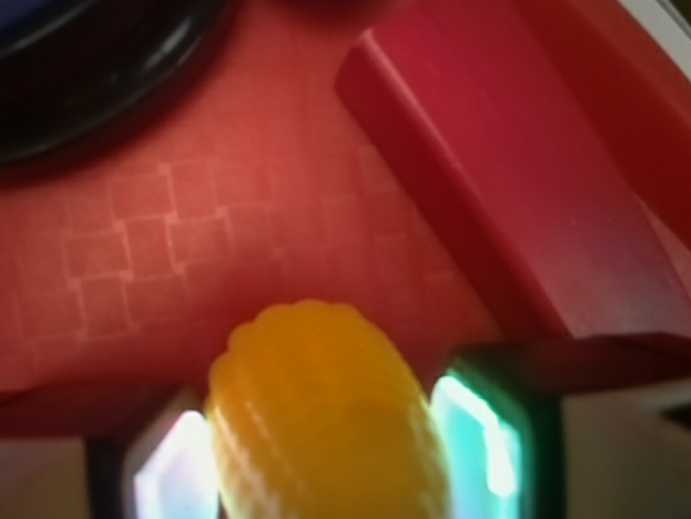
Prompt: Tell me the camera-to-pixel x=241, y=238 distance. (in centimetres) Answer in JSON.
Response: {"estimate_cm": 7.1}

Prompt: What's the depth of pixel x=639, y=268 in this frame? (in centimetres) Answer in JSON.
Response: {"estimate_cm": 7.2}

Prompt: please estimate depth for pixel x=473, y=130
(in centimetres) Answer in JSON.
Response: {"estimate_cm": 6.5}

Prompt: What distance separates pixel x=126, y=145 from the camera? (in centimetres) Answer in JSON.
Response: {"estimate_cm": 6.7}

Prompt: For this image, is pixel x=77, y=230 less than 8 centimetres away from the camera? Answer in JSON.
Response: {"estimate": true}

